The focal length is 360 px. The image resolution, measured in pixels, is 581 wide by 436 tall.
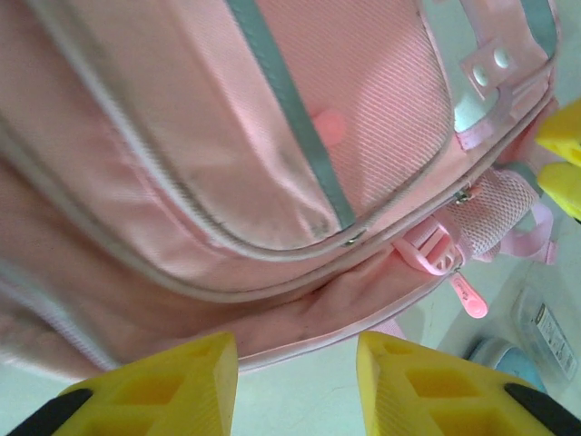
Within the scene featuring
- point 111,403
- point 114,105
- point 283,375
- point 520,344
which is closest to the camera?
point 111,403

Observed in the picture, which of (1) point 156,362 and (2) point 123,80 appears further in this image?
(2) point 123,80

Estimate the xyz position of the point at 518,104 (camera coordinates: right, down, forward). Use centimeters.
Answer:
(15.2, -7.4, 23.7)

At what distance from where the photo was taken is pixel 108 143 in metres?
0.118

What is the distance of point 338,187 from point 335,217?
1.2 cm

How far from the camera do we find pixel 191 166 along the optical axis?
11.6cm

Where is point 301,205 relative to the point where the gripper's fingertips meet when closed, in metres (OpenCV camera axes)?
(0.002, -0.039, 0.044)

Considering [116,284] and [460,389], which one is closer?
[460,389]

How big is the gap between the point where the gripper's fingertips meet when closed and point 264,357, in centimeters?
5.7

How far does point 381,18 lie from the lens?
0.507 ft

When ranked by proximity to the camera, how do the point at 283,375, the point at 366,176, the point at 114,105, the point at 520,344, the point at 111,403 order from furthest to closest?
the point at 520,344 > the point at 283,375 > the point at 366,176 > the point at 114,105 > the point at 111,403

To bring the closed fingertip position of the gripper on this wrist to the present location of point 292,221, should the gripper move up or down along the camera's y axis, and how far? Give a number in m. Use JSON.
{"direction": "up", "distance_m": 0.033}

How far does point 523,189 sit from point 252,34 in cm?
21.7

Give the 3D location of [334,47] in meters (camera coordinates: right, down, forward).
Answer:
(0.017, -0.068, 0.144)

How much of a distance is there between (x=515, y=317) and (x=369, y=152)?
0.990 ft

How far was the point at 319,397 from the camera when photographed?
24.0 centimetres

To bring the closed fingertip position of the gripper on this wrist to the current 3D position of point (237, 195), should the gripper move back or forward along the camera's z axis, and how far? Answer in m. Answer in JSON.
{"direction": "forward", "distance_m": 0.032}

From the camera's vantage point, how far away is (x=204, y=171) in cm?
11.8

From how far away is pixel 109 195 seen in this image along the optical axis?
0.121m

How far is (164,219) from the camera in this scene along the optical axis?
0.131 m

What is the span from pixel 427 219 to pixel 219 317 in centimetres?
12.8

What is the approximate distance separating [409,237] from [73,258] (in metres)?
0.160

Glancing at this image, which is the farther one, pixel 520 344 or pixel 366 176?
pixel 520 344

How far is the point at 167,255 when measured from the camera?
0.436 ft

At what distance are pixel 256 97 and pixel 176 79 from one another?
2.7 centimetres

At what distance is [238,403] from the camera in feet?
0.691

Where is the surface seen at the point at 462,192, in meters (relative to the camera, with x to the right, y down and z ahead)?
(0.102, -0.014, 0.213)
